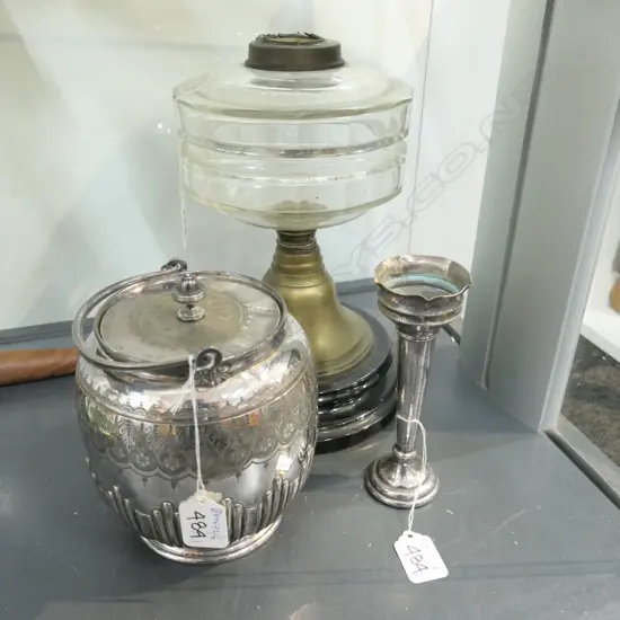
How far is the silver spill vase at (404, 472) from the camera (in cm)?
49.1
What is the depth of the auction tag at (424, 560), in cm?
47.8
